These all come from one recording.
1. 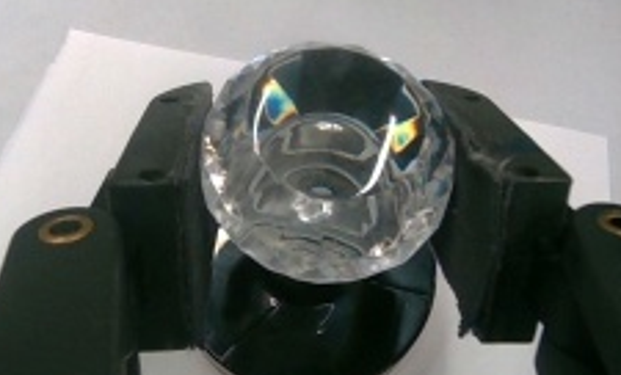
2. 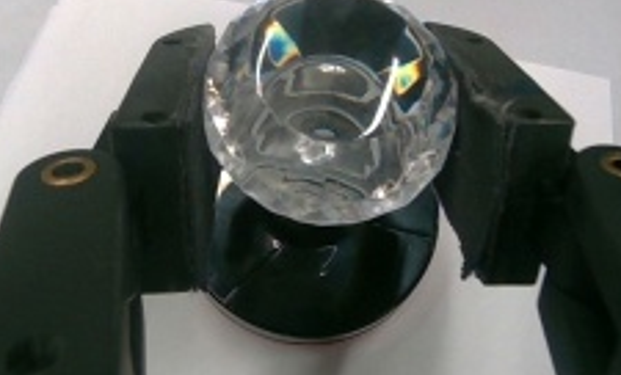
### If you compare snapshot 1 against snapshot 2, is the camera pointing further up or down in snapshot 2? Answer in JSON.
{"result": "down"}

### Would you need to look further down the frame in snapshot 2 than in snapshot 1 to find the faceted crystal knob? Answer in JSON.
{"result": "no"}

